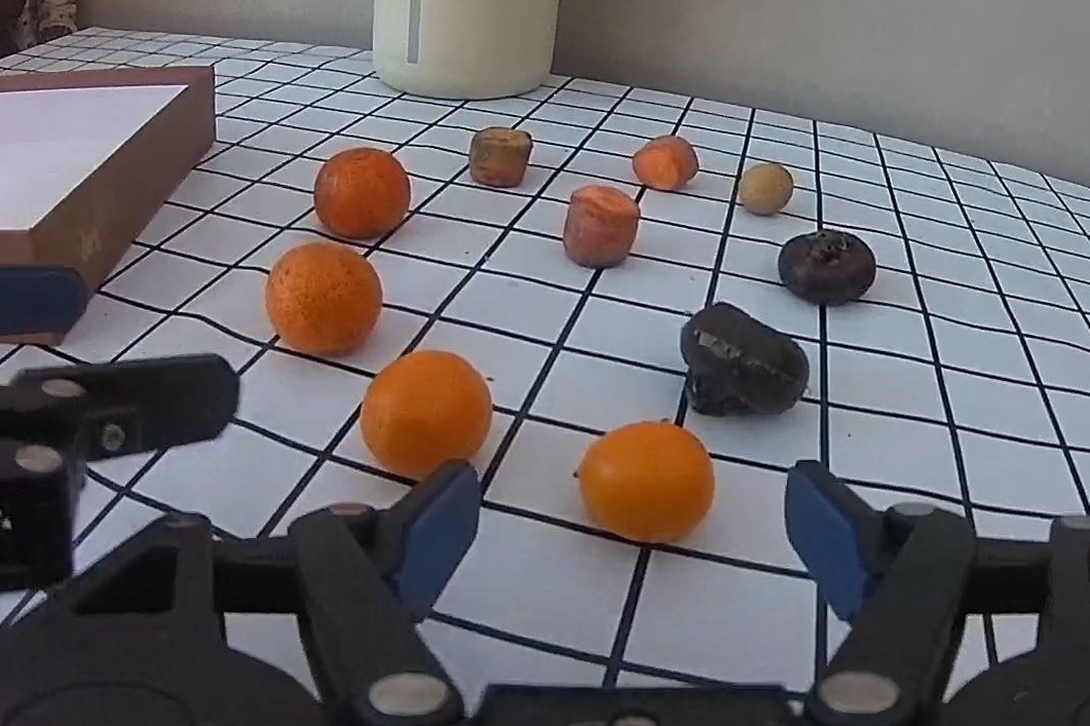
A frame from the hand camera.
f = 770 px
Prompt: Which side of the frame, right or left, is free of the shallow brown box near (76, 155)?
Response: right

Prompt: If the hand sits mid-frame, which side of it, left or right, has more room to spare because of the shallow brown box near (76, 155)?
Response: right

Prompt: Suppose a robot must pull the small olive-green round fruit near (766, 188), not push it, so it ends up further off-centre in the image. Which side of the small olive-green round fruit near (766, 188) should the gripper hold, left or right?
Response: right

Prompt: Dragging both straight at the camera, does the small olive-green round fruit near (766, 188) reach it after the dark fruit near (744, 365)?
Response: yes

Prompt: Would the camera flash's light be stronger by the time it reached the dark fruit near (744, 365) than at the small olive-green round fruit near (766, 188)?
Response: yes

